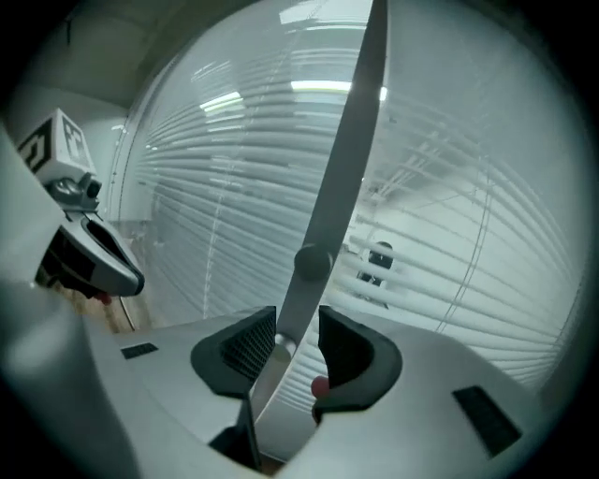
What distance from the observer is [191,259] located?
25.2 cm

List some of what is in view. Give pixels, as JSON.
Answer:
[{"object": "centre-frame grey bar", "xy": [342, 186]}]

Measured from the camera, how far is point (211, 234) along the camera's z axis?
0.23 meters
